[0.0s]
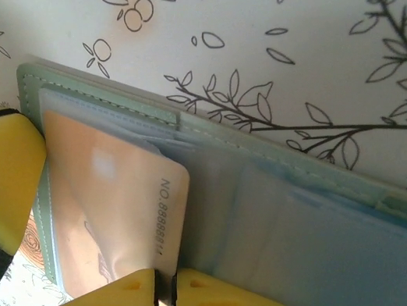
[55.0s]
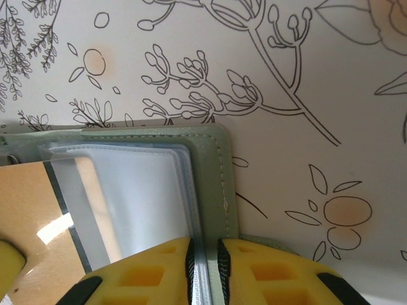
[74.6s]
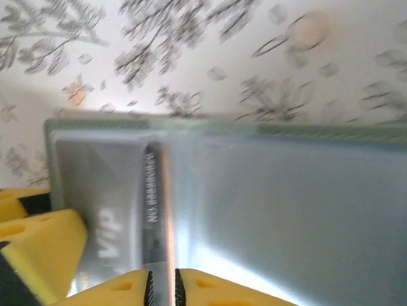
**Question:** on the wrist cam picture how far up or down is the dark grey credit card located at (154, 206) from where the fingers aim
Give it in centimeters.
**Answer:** up by 1.0 centimeters

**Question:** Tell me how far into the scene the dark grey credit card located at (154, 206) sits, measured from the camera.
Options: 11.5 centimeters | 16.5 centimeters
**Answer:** 11.5 centimeters

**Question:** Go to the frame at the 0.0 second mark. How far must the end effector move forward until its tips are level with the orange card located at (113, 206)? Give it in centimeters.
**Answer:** 1.6 centimeters

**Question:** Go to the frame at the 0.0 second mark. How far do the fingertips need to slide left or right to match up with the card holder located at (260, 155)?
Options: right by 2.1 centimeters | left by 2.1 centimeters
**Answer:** right by 2.1 centimeters

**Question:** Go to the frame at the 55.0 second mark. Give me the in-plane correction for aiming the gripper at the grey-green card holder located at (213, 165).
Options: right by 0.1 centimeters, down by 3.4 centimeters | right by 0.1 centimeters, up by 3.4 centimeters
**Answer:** right by 0.1 centimeters, up by 3.4 centimeters

